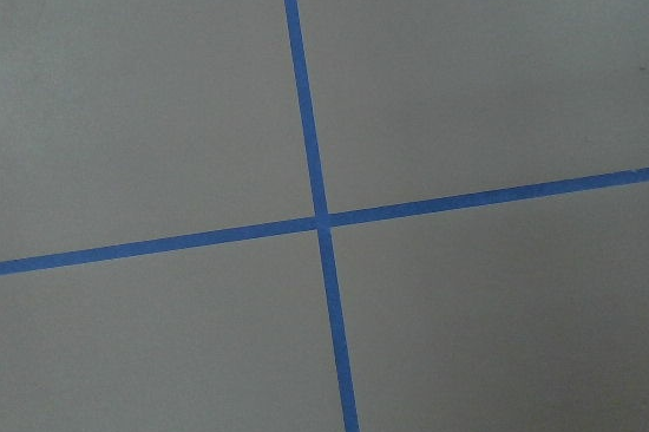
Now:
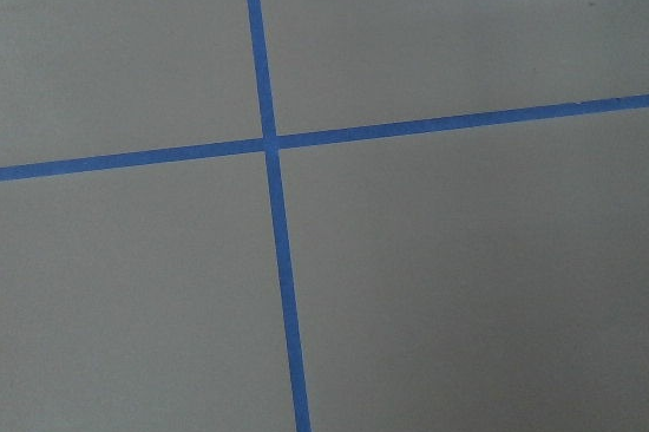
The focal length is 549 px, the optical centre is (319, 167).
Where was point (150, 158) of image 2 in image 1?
[207, 239]
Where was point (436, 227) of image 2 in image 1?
[491, 302]
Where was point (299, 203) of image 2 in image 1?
[352, 281]
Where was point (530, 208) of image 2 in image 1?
[588, 280]
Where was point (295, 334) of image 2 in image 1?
[353, 413]
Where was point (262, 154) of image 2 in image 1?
[314, 232]
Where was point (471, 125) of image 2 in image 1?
[523, 197]
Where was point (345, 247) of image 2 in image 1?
[399, 324]
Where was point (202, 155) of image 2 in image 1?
[256, 235]
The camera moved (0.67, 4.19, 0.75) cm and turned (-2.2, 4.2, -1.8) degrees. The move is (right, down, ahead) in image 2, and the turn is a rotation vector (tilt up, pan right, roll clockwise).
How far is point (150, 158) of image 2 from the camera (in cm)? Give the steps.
Match in image 1: (207, 239)
Lens distortion: small
Corrected for the turn = (207, 239) rotated by (2.2, -4.2, 1.8) degrees = (163, 215)
Shift in y = 215 - 158 = 57 px
Pixels from centre = 215 - 167 = 48 px
Depth = (focal length × move down - pixels from centre × move ahead) / shift = (549 × 4.19 - 48 × 0.75) / 57 = (2300.31 - 36) / 57 = 2264.31 / 57 = 39.7 cm
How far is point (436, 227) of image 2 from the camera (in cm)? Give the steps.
Match in image 1: (491, 302)
Lens distortion: small
Corrected for the turn = (491, 302) rotated by (2.2, -4.2, 1.8) degrees = (443, 282)
Shift in y = 282 - 227 = 55 px
Pixels from centre = 282 - 167 = 115 px
Depth = (focal length × move down - pixels from centre × move ahead) / shift = (549 × 4.19 - 115 × 0.75) / 55 = (2300.31 - 86.25) / 55 = 2214.06 / 55 = 40.3 cm
